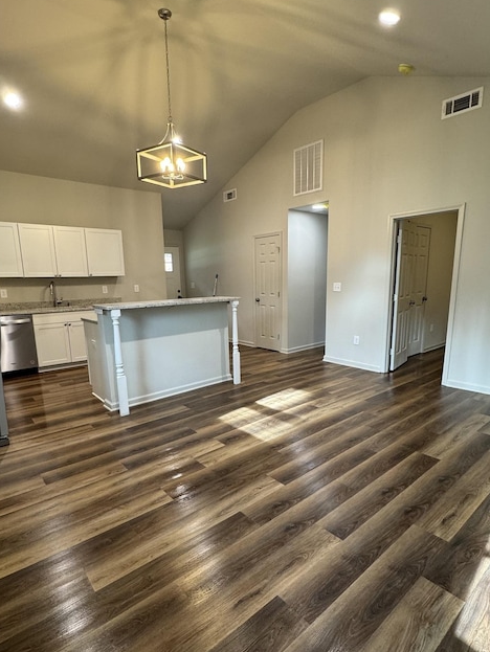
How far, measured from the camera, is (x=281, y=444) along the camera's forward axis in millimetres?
2967

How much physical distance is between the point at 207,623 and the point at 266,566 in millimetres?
390

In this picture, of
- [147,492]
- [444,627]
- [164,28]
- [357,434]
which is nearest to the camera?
[444,627]

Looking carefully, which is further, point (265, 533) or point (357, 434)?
point (357, 434)

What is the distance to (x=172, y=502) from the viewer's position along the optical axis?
222cm

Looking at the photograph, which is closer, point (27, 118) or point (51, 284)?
point (27, 118)

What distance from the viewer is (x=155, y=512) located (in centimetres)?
213

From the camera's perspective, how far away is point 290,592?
1561 millimetres

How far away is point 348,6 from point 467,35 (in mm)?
1005

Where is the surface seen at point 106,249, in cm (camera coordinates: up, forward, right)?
(131, 631, -243)

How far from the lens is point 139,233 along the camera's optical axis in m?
6.92

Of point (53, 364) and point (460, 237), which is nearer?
point (460, 237)

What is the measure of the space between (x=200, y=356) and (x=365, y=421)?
82.8 inches

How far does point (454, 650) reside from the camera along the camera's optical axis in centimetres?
131

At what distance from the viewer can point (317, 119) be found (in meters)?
5.59

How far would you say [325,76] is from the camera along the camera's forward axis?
488 centimetres

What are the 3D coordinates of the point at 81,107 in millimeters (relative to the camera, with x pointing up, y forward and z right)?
(2806, 4782, -2126)

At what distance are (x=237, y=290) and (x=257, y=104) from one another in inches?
128

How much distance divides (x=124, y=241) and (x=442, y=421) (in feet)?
19.2

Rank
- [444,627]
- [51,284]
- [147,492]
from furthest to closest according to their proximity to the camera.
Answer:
1. [51,284]
2. [147,492]
3. [444,627]

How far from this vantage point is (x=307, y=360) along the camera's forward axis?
5.89 metres

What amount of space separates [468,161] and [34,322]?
6012mm

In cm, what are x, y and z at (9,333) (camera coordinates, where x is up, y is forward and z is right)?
(-12, 511, -339)
